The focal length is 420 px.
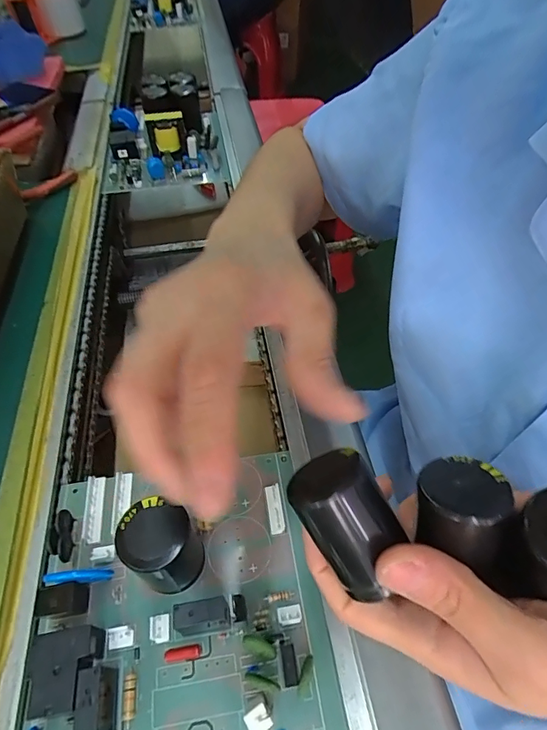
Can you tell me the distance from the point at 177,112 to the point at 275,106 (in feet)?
2.763

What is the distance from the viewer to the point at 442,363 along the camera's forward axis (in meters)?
0.237

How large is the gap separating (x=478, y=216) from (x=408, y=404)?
10.9 centimetres

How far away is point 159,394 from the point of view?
0.150m

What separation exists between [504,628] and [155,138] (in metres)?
0.540

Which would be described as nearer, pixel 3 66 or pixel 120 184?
pixel 120 184

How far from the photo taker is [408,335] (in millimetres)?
247

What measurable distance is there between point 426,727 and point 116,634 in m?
0.149

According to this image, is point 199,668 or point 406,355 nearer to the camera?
point 199,668

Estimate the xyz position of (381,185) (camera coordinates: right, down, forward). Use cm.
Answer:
(7.1, -11.8, 27.8)

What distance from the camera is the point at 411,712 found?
0.620 ft

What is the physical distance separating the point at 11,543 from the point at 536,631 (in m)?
0.245

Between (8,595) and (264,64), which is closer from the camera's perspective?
(8,595)

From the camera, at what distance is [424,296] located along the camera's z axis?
0.783ft

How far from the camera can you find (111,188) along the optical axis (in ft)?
1.581

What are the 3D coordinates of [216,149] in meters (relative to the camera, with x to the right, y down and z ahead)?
(-0.070, -0.264, 0.519)

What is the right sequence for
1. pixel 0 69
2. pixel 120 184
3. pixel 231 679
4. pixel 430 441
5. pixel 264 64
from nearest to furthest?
pixel 231 679 → pixel 430 441 → pixel 120 184 → pixel 0 69 → pixel 264 64

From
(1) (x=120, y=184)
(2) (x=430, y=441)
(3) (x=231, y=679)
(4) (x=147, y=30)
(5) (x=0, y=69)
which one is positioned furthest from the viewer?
(4) (x=147, y=30)

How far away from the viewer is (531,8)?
186 millimetres

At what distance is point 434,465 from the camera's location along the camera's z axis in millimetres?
174

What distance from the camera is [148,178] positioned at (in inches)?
19.00

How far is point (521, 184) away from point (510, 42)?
6.1 centimetres

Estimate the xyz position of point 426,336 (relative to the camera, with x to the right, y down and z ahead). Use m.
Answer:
(0.087, -0.016, 0.240)
